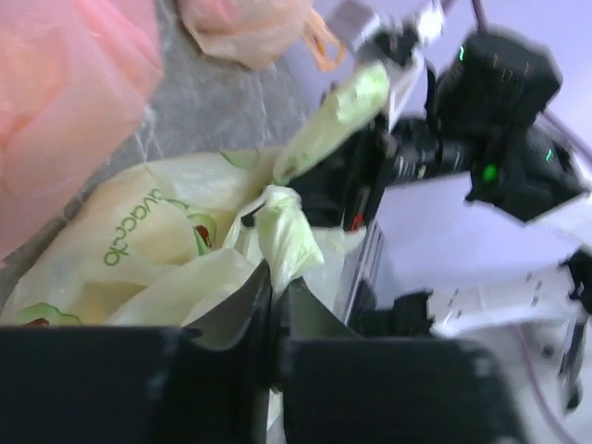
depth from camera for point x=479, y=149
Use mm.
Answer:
299 mm
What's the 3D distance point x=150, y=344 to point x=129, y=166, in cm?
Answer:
33.2 cm
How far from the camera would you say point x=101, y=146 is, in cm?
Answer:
22.2 cm
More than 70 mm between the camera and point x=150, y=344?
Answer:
no
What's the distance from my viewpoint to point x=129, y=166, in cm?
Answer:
32.9 cm
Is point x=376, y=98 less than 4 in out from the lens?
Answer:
no
